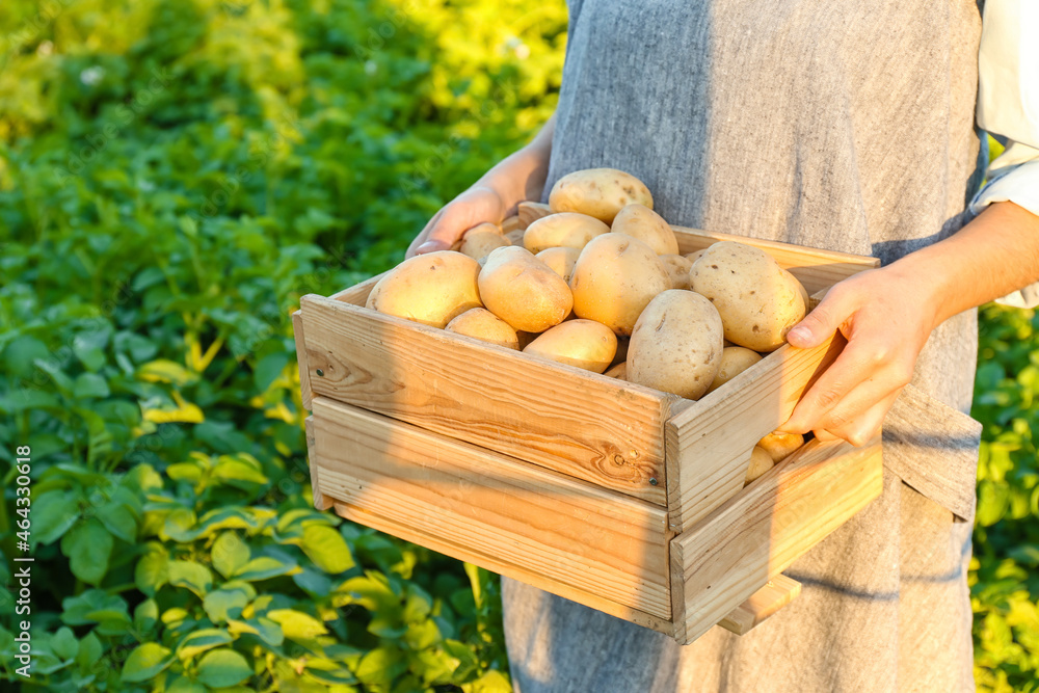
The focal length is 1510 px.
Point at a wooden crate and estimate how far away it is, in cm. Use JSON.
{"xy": [580, 460], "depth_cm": 109.2}
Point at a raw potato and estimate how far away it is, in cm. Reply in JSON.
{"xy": [429, 288], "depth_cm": 120.2}
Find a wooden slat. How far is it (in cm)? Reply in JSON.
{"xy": [491, 395], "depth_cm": 111.5}
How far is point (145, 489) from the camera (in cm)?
159.2
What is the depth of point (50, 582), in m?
1.708
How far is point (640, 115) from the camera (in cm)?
137.3
